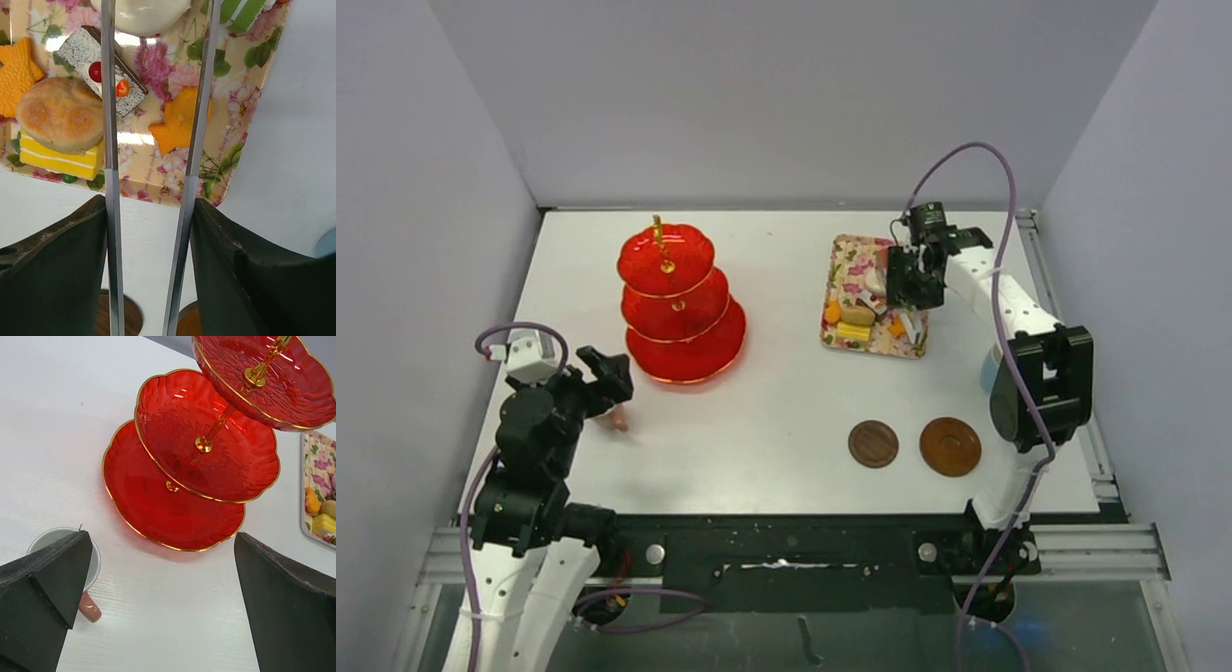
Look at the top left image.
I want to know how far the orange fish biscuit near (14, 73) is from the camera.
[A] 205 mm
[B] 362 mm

[A] 205 mm

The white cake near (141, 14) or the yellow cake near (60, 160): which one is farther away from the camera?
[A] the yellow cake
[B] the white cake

[A] the yellow cake

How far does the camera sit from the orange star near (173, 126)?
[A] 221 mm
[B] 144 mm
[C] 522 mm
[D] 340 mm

[A] 221 mm

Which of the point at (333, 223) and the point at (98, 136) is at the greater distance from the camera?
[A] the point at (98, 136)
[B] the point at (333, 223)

[B] the point at (333, 223)

